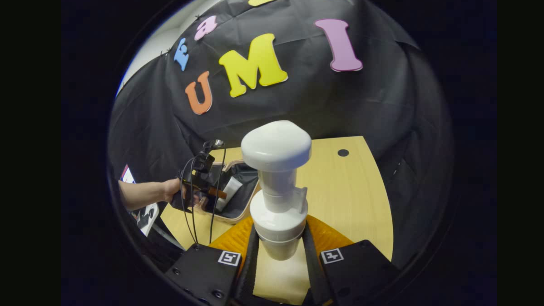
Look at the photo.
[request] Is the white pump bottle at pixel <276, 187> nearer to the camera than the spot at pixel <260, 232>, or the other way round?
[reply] white pump bottle at pixel <276, 187>
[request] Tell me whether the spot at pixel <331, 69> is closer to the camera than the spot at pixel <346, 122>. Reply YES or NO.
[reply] YES
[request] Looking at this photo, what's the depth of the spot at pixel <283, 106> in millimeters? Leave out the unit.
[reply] 782
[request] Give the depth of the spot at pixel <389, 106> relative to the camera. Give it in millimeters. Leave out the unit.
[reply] 591
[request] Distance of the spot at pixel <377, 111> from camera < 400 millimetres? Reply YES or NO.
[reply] NO
